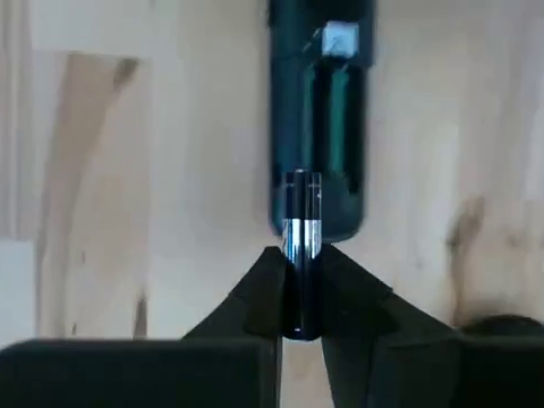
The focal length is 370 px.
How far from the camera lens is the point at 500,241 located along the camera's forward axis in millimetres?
177

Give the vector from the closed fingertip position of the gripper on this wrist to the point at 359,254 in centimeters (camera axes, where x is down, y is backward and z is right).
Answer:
(0.3, -5.5, 3.0)

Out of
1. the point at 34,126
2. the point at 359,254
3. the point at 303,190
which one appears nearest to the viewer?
the point at 303,190

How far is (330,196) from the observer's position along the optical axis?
14.5 cm

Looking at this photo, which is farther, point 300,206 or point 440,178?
point 440,178

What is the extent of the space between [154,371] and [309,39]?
12.6cm

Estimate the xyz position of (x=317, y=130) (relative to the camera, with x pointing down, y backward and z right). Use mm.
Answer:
(-28, -140, 17)

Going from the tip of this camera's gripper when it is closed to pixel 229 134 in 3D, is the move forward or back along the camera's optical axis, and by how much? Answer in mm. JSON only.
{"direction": "forward", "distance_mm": 38}

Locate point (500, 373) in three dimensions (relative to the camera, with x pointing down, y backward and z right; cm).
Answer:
(1.6, -3.6, 2.2)

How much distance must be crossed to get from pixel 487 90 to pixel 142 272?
170mm

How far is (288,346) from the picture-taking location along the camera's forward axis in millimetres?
163

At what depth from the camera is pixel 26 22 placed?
0.425 feet

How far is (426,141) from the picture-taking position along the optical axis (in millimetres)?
164

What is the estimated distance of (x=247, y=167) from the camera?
15.0cm

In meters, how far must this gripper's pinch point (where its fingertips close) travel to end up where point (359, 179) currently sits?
0.06

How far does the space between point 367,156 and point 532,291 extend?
0.364 ft

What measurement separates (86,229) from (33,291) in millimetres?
32

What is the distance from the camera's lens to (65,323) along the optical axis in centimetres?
14.4

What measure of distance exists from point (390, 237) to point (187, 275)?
0.09 meters

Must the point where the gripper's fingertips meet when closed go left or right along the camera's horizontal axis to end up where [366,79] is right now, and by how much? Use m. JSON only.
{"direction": "right", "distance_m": 0.031}

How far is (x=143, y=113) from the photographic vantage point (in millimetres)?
141

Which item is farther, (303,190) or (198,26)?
(198,26)

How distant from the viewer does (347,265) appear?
9.1 cm

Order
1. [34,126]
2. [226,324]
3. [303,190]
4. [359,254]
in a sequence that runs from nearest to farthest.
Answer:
1. [226,324]
2. [303,190]
3. [34,126]
4. [359,254]

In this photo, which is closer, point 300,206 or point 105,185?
point 300,206

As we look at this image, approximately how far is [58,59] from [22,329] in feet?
0.34

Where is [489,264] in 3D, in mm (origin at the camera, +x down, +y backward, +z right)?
(29, -177, 104)
